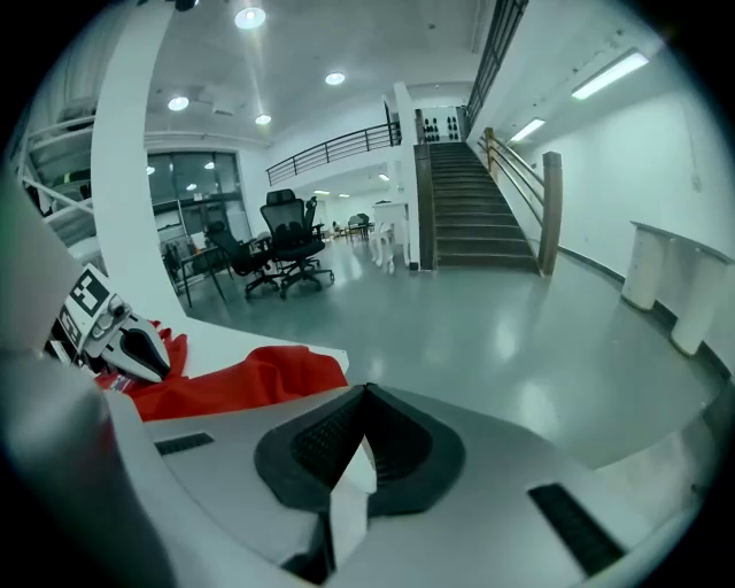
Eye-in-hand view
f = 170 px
### Can you tell how far the point at (474,157) is from the camera, in feet?
9.7

### Estimate how far from the lens the point at (415,284) is. Use feet.
5.3

### Between the point at (465,339) and the point at (361,219), what's closest to the camera?
point at (465,339)

### What's the depth to the point at (262,300), in feet?
5.9

### What's the distance from my viewpoint to the point at (268,154), in feet?
16.5

### From where this photo was taken, how far away is the point at (391,242), in feet?
7.9

